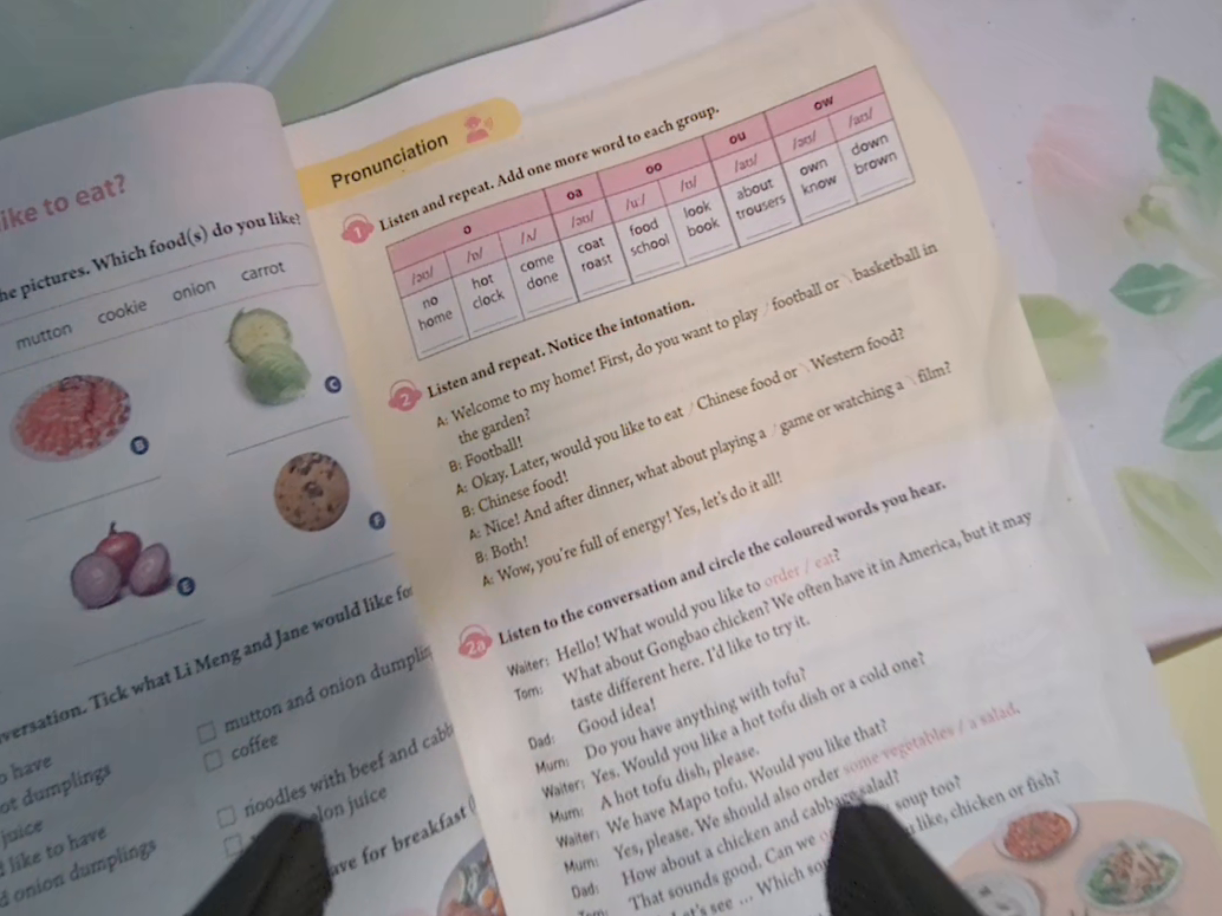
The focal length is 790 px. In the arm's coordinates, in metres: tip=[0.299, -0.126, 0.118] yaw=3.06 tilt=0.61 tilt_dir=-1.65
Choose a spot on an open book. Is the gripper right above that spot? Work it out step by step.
Open book: at (697, 408)
Spot straight below the gripper: (585, 638)
Offset right in the image ≈ 0.028 m
Offset up in the image ≈ 0.051 m
Image right, in the arm's axes = (cos(yaw), sin(yaw)) = (cos(3.06), sin(3.06)) = (-0.997, 0.082)
Image up, in the arm's axes = (-sin(yaw), cos(yaw)) = (-0.082, -0.997)
Move = offset right × image right + offset up × image up = 0.028 × (-0.997, 0.082) + 0.051 × (-0.082, -0.997) = (-0.032, -0.049) m
New position = tip + move = (0.299, -0.126) + (-0.032, -0.049) = (0.267, -0.175) m
Length of the move = √((-0.032)² + (-0.049)²) = 0.059 m
Lined up (within 0.02 m)? 0.059 ≥ 0.02, so no
